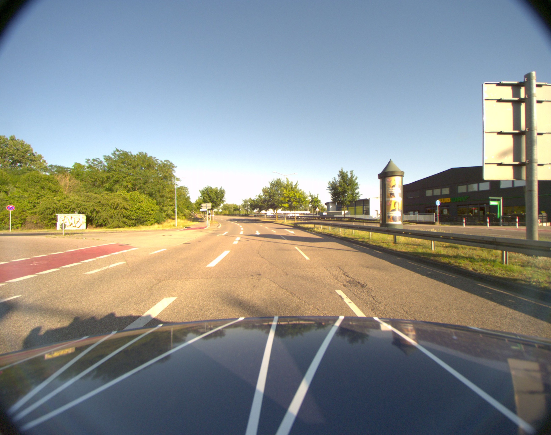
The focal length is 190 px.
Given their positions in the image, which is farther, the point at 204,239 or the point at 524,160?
the point at 204,239

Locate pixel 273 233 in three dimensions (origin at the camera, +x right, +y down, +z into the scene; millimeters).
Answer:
(-314, 1310, 18520)

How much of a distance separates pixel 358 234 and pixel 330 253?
6055mm

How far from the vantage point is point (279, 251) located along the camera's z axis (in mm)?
9547

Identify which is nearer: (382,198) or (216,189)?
(382,198)

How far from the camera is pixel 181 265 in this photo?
7040 mm

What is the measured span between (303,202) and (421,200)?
67.9ft

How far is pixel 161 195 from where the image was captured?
3771 centimetres

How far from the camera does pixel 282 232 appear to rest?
752 inches

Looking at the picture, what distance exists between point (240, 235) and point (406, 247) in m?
12.7

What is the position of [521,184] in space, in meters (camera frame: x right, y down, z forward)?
(7.54, -1.10, 5.96)

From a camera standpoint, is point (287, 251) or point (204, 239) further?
point (204, 239)

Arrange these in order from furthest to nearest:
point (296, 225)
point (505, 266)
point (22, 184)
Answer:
point (22, 184) > point (296, 225) > point (505, 266)

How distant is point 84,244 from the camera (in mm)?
12789

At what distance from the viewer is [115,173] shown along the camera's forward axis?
122ft

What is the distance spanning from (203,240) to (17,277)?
8.95m

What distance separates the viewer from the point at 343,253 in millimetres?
8217

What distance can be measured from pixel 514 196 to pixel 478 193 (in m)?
3.42

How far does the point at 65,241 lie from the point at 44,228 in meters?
19.7

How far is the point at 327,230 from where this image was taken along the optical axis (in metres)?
18.6

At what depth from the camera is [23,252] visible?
9772 millimetres

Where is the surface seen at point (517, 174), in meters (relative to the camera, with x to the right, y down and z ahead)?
(7.48, -1.40, 6.01)

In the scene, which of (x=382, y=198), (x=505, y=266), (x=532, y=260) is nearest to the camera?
(x=532, y=260)
